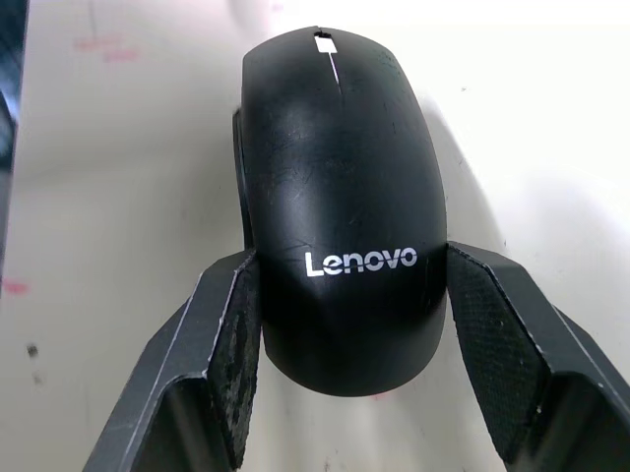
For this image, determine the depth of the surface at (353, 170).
about 9.2 cm
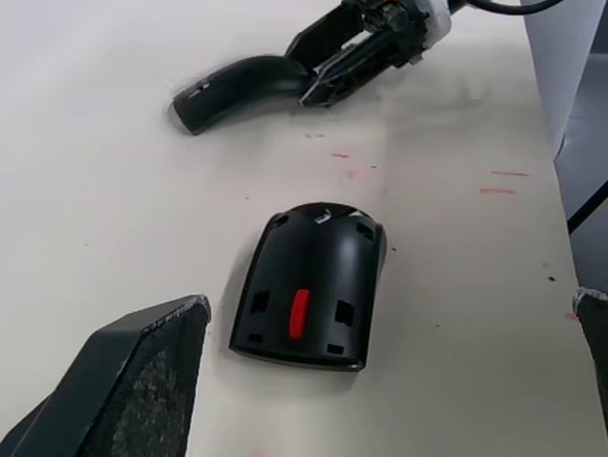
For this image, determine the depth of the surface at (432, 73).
about 43.5 cm
